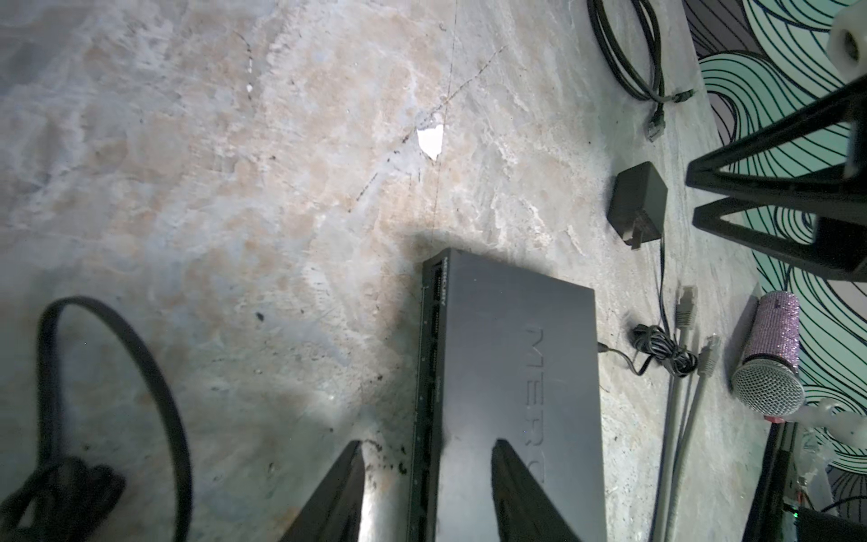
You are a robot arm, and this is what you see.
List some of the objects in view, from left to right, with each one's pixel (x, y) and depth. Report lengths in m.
1. black network switch: [508, 352], 0.125 m
2. black power cable: [624, 72], 0.294 m
3. black power adapter: [636, 211], 0.224 m
4. black power cable: [656, 341], 0.233 m
5. pink glitter microphone: [766, 380], 0.305 m

